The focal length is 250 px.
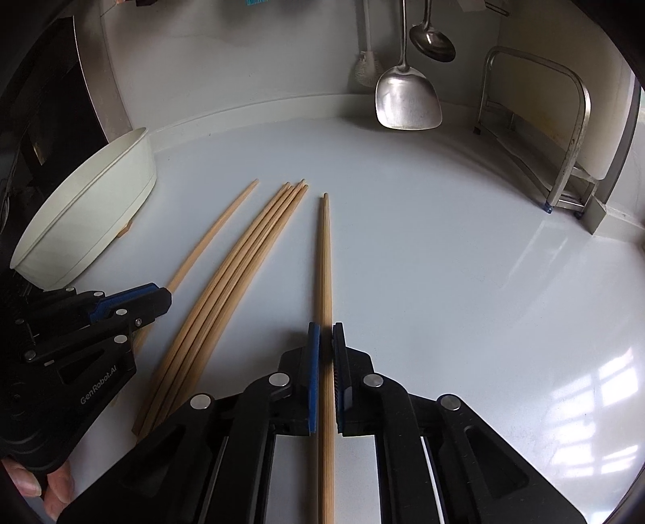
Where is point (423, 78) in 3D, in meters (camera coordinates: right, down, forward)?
(0.134, -0.264, 0.235)

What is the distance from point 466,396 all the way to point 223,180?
29.1 cm

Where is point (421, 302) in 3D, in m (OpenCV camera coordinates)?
(0.059, 0.017, 0.140)

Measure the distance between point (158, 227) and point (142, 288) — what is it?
0.11 meters

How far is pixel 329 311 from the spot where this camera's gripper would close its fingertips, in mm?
18

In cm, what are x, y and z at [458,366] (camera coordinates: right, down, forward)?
(7.3, 5.0, 11.4)

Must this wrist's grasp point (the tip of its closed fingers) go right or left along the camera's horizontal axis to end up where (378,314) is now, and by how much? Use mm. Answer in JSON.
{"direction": "right", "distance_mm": 30}

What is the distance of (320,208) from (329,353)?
0.12m

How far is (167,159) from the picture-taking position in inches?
13.12

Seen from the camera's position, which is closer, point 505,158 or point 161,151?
point 505,158

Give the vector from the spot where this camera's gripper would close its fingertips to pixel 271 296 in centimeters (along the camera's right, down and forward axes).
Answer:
(-3.4, -2.3, 2.2)

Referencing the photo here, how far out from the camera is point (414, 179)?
0.22 metres

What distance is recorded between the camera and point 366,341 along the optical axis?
12.9 cm

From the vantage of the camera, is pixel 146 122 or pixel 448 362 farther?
pixel 146 122

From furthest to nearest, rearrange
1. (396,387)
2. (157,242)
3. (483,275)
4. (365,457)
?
1. (157,242)
2. (483,275)
3. (365,457)
4. (396,387)

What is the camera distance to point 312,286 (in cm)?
15.3

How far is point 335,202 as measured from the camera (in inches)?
7.94

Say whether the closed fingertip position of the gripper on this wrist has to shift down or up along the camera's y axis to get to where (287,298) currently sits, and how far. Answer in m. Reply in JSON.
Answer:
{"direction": "up", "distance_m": 0.022}

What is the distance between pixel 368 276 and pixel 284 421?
0.11 m

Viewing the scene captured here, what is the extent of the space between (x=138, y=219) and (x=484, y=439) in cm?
33.8

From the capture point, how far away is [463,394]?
0.10 m

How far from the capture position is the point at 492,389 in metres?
0.10

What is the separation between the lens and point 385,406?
0.06 meters

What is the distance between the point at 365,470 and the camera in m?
0.09

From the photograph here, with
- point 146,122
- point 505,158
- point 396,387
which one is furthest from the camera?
point 146,122

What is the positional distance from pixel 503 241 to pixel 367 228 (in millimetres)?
117

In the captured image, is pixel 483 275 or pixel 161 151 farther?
pixel 161 151
